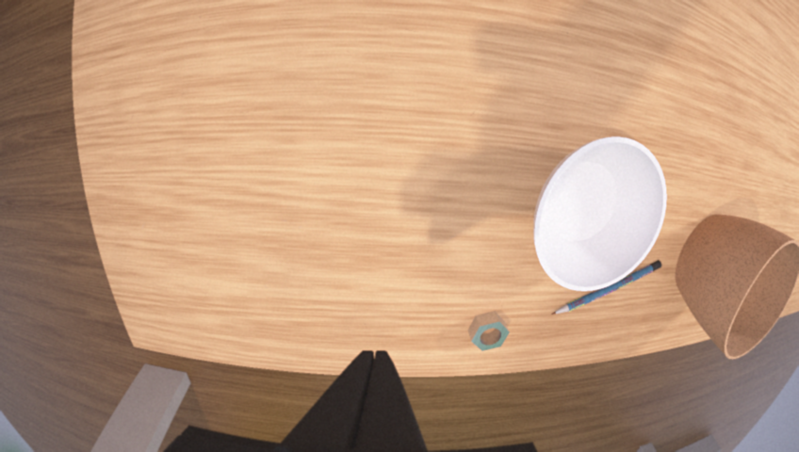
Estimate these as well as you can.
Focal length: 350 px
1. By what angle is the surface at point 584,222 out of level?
0°
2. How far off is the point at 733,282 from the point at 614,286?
125 millimetres
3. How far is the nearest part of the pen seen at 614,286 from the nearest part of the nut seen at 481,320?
47 millimetres
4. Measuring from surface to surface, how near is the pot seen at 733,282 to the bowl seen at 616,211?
88 millimetres
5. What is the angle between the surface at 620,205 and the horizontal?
47°
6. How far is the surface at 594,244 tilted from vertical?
41°
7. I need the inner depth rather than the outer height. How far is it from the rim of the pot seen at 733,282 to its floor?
102 millimetres
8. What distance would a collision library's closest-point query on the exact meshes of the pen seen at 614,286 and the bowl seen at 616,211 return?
47 millimetres
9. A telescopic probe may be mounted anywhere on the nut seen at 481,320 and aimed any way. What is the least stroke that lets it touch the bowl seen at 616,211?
68 millimetres
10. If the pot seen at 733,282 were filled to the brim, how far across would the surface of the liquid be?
133 millimetres
